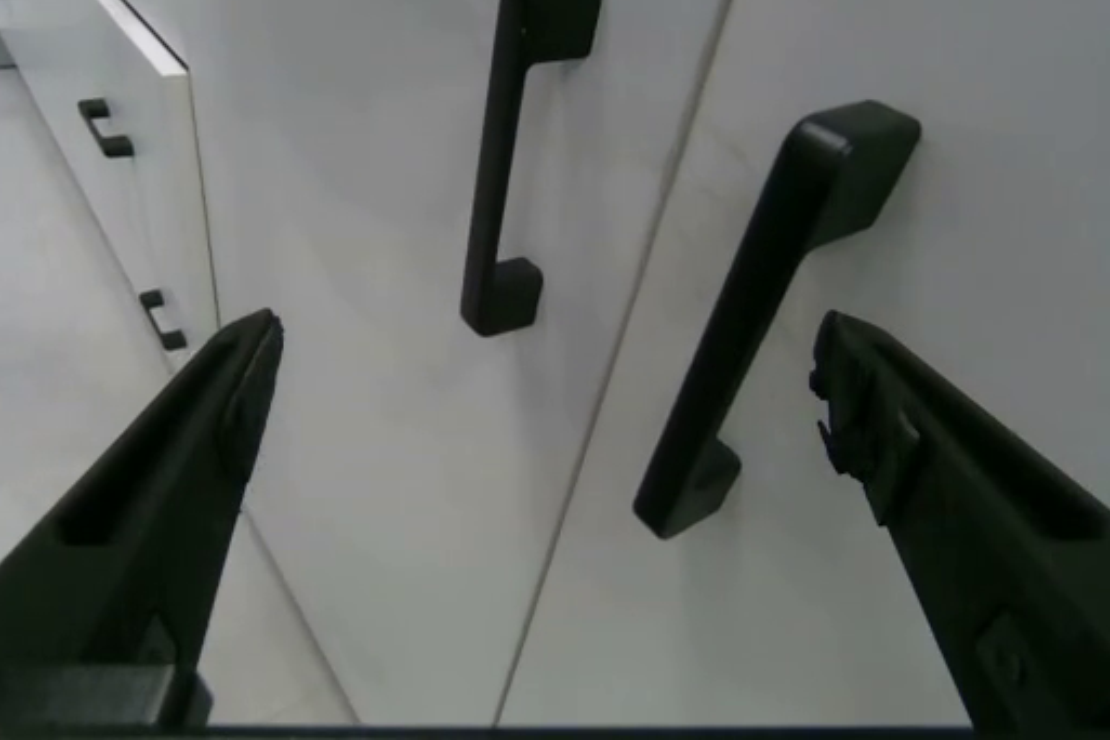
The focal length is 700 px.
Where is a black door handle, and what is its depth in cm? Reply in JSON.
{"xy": [847, 146], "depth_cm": 10.5}
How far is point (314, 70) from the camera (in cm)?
29.7
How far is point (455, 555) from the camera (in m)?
0.33
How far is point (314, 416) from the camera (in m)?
0.45
